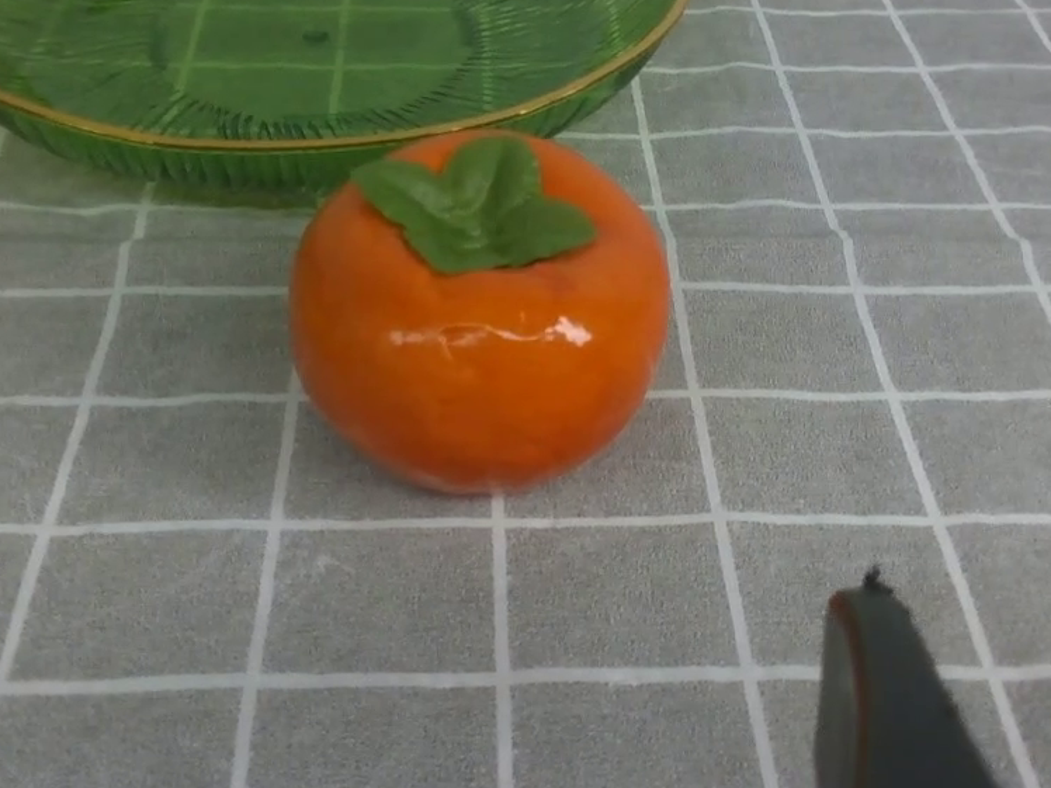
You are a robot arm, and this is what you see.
1. How much jaw opening does the persimmon @ [478, 291] require in m? No need to be exact.
0.08
2. What depth would a depth sensor at the camera report for the persimmon @ [478, 291] in m? No need to be exact.
0.24
